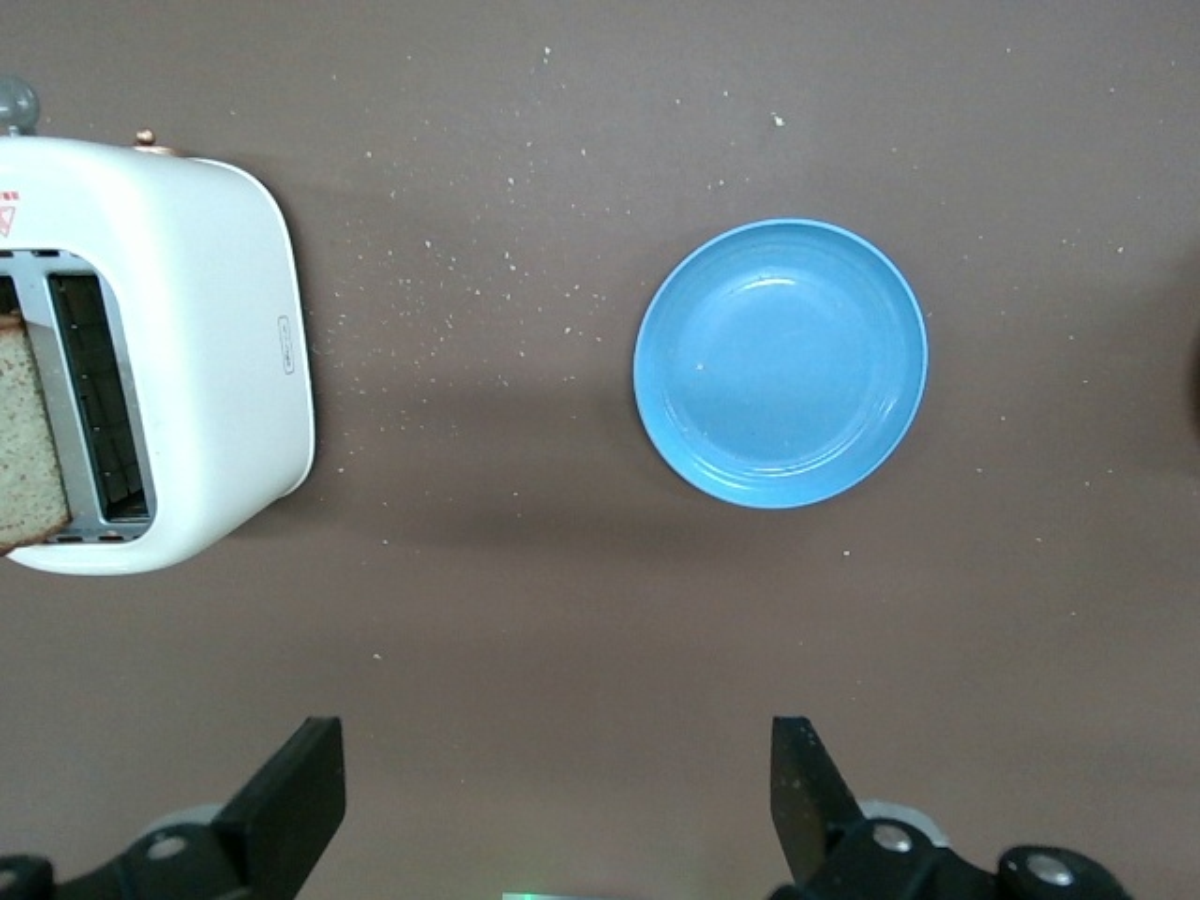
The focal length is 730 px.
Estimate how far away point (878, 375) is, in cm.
50.4
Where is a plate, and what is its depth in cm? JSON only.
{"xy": [780, 357], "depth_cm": 50.6}
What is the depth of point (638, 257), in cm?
49.6
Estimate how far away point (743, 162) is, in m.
0.478
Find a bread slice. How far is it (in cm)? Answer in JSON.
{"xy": [34, 514], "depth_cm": 36.0}
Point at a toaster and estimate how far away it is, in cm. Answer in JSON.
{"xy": [147, 270], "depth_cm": 34.5}
